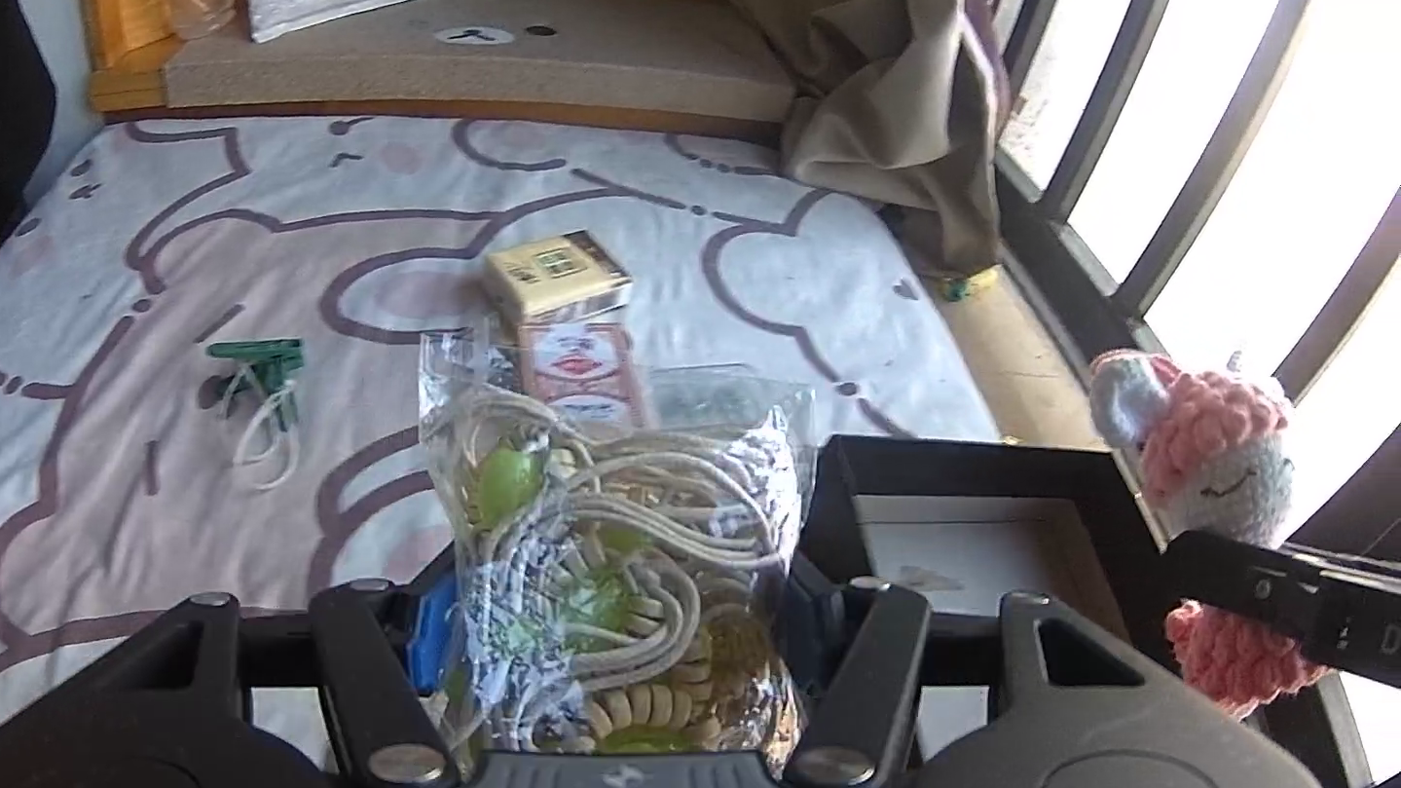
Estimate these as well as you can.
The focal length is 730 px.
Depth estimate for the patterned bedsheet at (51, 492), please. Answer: It's 28.3 cm away.
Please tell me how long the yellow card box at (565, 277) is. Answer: Around 7.7 cm long.
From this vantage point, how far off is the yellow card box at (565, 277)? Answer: Roughly 41.4 cm from the viewpoint.
